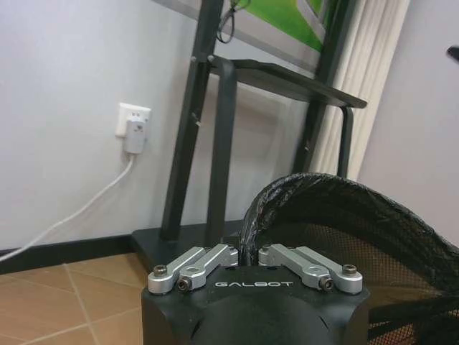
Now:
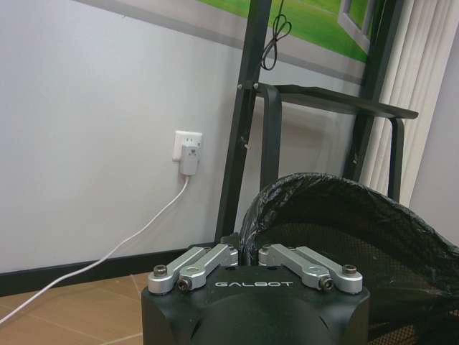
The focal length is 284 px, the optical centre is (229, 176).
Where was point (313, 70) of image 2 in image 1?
[270, 53]
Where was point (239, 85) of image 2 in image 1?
[193, 57]
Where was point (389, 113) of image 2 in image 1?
[342, 101]
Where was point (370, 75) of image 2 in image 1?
[324, 63]
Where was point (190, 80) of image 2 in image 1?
[137, 47]
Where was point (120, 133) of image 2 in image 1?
[50, 100]
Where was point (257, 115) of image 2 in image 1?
[210, 93]
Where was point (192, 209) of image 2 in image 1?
[137, 191]
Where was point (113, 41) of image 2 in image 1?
out of view
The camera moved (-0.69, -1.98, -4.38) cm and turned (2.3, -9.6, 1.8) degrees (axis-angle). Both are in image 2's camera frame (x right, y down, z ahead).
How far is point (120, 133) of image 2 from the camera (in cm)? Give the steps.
Same point in image 1: (50, 100)
Lens distortion: small
Without the rotation = (50, 100) rotated by (-2.3, 9.6, -1.8) degrees = (110, 122)
Disparity in y = 122 - 133 = -11 px
Pixels from centre = 122 - 176 = -54 px
Depth = (focal length * move down - pixels from centre * move ahead) / disparity = (284 * (-1.98) - (-54) * (-4.38)) / (-11) = (-562.32 - 236.52) / (-11) = -798.84 / (-11) = 72.6 cm
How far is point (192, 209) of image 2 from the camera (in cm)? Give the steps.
Same point in image 1: (137, 191)
Lens distortion: small
Without the rotation = (137, 191) rotated by (-2.3, 9.6, -1.8) degrees = (188, 204)
Disparity in y = 204 - 209 = -5 px, too small to triangulate
Estimated depth: about 88.8 cm
